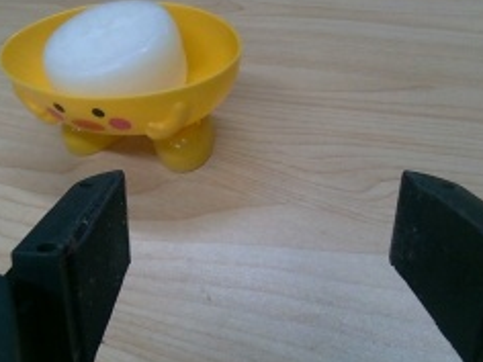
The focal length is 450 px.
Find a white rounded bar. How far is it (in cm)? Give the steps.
Pixel: (117, 46)
Edges: (46, 47), (181, 47)
Apparent size = 181 - 46 = 135 px
Physical size: about 6.3 cm
Distance from the camera = focal length * physical size / apparent size = 450 * 6.3 / 135 = 21.0 cm
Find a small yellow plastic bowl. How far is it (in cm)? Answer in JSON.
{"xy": [154, 109], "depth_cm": 18.7}
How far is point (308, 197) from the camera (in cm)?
20.6
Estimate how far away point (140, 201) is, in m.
0.219
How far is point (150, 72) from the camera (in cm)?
19.5
